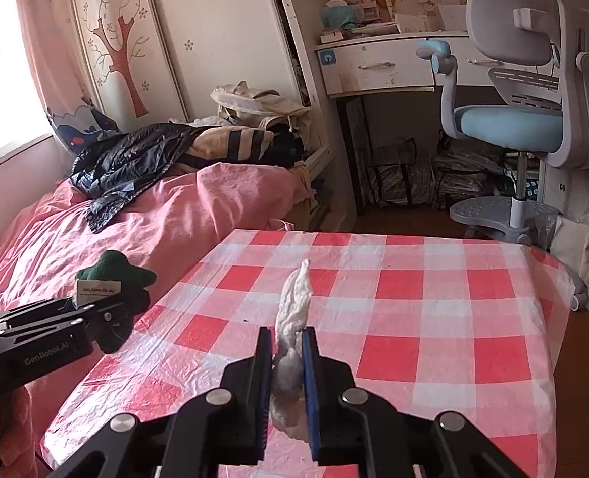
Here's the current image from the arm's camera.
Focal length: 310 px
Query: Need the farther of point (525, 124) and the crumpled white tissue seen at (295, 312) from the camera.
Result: point (525, 124)
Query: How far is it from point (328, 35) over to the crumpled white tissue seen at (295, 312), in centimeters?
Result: 119 centimetres
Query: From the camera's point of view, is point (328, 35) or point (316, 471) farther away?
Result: point (328, 35)
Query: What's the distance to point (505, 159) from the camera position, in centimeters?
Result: 118 centimetres
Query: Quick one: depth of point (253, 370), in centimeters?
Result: 9 centimetres
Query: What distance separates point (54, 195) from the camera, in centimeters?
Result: 107 centimetres
